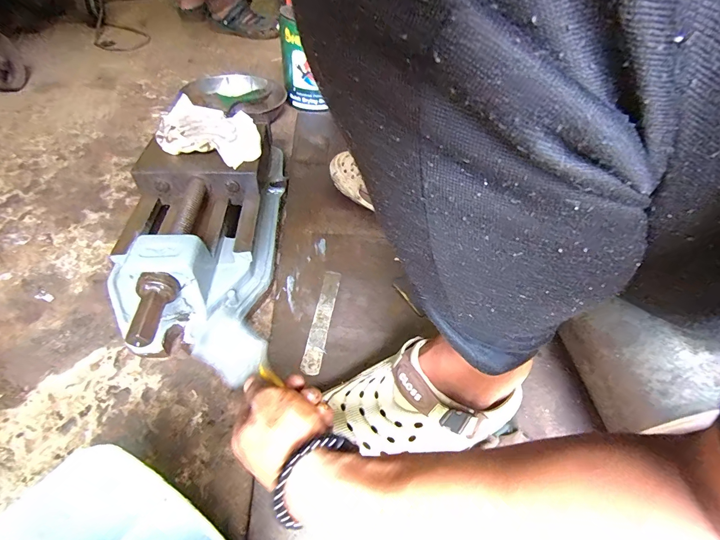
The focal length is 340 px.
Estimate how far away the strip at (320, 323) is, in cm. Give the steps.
Edges: (335, 272), (308, 375)
Real size ≈ 14.6 cm
Apparent size = √((335 - 308)² + (375 - 272)²) = 106 px
Depth = focal length · real size / apparent size = 340 · 14.6 / 106 = 46.8 cm
